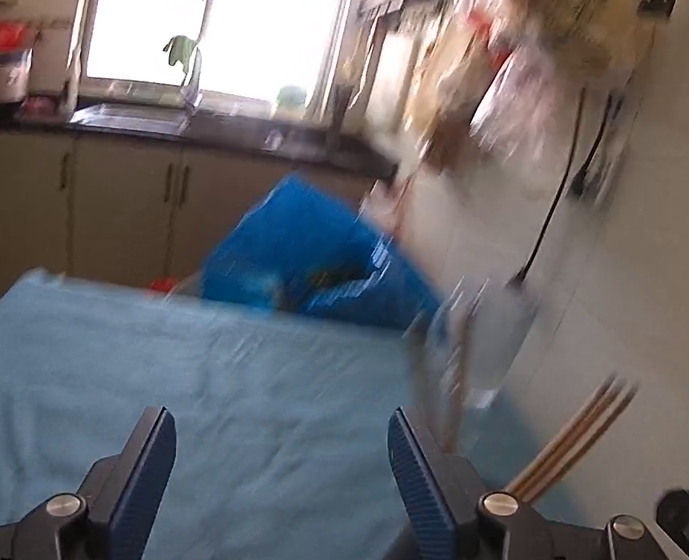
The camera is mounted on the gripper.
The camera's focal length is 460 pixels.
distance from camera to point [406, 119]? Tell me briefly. Around 148.9 cm.
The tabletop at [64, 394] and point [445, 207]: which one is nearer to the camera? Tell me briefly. Looks like the tabletop at [64, 394].
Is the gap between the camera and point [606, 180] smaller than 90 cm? yep
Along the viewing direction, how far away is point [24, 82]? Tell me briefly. About 122.3 cm.
